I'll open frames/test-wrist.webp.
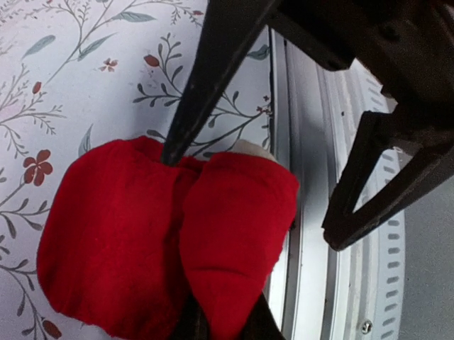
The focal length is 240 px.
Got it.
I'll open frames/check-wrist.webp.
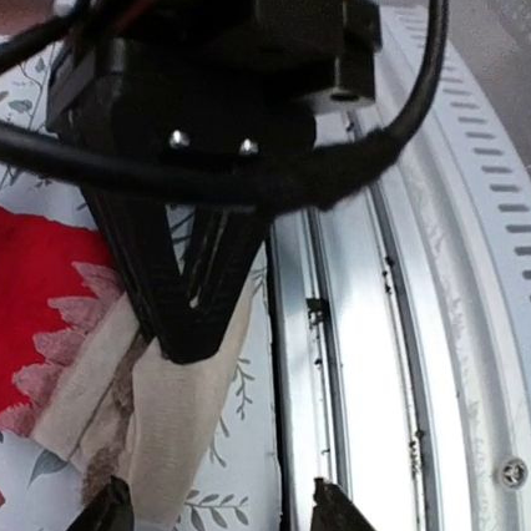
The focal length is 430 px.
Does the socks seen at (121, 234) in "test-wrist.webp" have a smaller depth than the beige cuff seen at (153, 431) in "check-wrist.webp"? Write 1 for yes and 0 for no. 1
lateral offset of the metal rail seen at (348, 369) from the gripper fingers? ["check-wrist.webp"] right by 4.3 cm
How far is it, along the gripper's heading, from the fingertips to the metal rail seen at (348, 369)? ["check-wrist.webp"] ~4.9 cm
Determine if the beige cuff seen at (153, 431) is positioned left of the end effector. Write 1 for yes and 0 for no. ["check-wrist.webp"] 1
